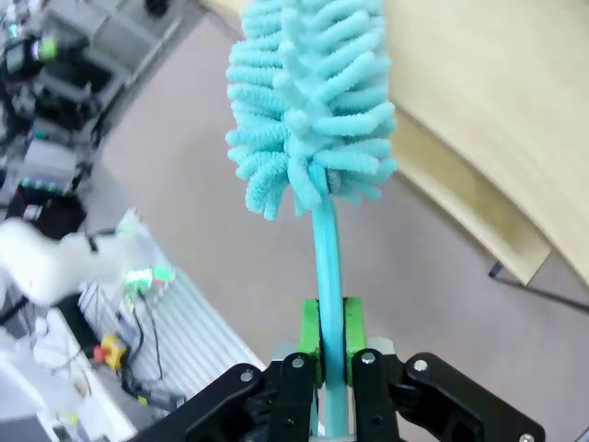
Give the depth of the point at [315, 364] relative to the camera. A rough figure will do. That's 12 cm.
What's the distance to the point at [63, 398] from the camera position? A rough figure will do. About 61 cm.
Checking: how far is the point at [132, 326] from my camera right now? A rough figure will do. 82 cm.
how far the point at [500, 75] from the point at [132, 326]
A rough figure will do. Close to 93 cm.
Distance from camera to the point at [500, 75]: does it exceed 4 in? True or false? true
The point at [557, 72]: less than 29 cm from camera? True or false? true
